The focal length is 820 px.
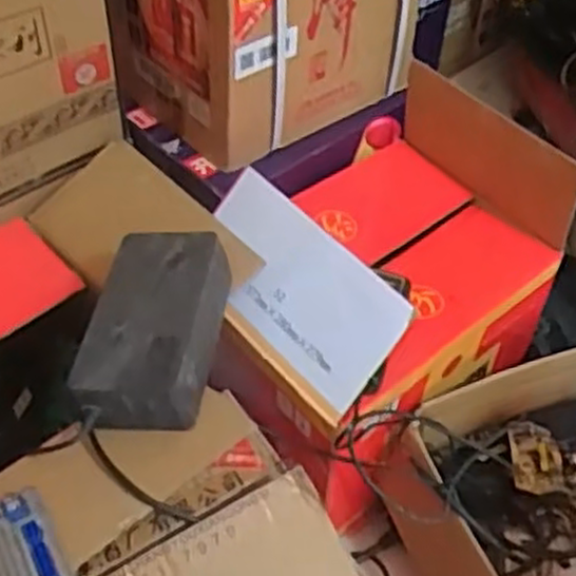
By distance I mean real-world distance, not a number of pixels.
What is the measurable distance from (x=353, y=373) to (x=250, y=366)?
0.432 feet

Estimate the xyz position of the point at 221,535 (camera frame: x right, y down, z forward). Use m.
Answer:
(-0.054, 0.202, 0.700)

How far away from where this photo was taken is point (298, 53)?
0.92m

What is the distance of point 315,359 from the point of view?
84.5 cm

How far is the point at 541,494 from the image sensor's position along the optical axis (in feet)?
3.25

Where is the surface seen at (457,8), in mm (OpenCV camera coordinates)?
(327, -541, 1527)

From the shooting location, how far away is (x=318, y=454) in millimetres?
864

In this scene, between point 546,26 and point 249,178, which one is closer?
point 249,178

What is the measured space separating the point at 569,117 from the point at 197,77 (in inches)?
30.57

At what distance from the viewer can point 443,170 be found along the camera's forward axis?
3.430 feet

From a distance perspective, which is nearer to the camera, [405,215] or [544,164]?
[544,164]

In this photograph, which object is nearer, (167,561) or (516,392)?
(167,561)

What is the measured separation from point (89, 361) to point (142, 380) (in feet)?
0.18

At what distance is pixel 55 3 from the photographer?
84.0 cm

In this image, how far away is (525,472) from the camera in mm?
978

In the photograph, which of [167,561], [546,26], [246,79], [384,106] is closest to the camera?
[167,561]

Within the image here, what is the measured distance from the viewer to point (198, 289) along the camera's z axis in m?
0.79

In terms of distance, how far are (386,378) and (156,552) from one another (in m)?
0.29

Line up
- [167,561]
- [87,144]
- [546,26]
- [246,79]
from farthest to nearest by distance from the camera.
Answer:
[546,26] → [87,144] → [246,79] → [167,561]

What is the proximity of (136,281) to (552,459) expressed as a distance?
0.56 meters

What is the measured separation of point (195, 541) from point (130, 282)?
0.26 meters

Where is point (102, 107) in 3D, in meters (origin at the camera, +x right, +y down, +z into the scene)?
(-0.217, -0.214, 0.969)

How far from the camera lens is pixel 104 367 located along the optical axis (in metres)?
0.75
